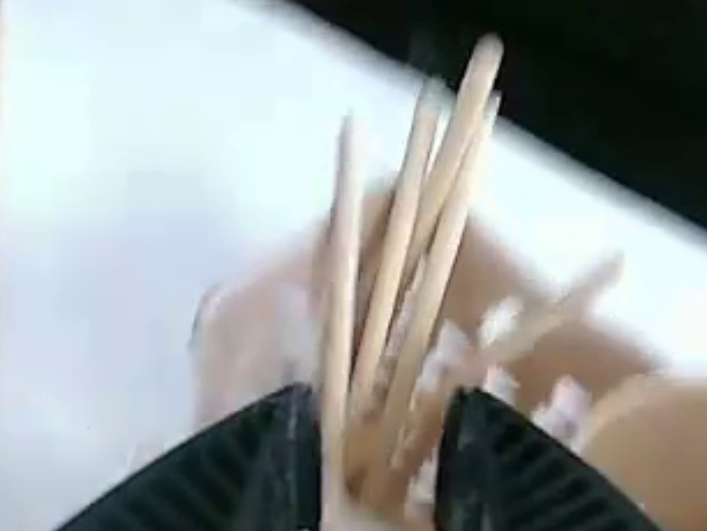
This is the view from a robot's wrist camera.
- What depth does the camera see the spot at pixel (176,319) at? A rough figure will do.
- 15 inches
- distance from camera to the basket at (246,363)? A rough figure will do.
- 8 inches
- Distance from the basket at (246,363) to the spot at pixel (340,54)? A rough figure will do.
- 12 inches
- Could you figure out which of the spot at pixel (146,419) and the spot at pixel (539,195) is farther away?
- the spot at pixel (539,195)
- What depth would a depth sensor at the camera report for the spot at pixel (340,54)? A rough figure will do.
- 19 inches
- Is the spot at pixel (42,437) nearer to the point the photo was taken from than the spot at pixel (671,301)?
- yes
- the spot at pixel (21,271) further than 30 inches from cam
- no
